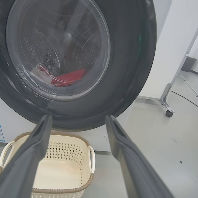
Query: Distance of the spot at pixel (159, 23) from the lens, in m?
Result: 0.40 meters
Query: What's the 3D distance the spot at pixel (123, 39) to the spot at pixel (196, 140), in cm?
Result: 96 centimeters
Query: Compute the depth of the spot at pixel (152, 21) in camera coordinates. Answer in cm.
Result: 31 centimeters
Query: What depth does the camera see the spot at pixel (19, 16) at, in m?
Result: 0.36 meters
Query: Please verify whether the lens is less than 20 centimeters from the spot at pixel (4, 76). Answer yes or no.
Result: no
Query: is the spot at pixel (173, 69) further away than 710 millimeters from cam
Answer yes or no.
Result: yes
